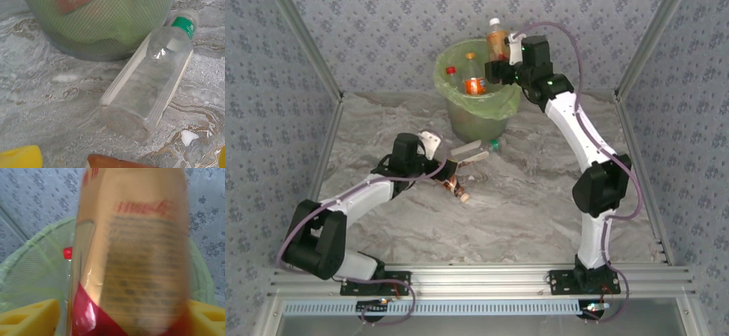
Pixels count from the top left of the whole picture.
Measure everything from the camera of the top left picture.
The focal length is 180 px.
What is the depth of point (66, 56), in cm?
26.5
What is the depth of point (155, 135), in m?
0.22
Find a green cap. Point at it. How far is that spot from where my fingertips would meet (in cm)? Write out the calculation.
Where the fingertips would meet: at (129, 156), depth: about 9.3 cm
Green cap: at (184, 25), depth: about 24.2 cm
Ahead = object depth - fingertip depth = 24.2 - 9.3 = 14.9 cm
Right of the fingertips: about 7.6 cm
Down from the fingertips: about -12.2 cm
Straight-line distance = sqrt(ahead^2 + right^2 + down^2) = sqrt(14.9^2 + 7.6^2 + (-12.2)^2) = 20.7 cm
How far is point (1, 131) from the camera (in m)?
0.21
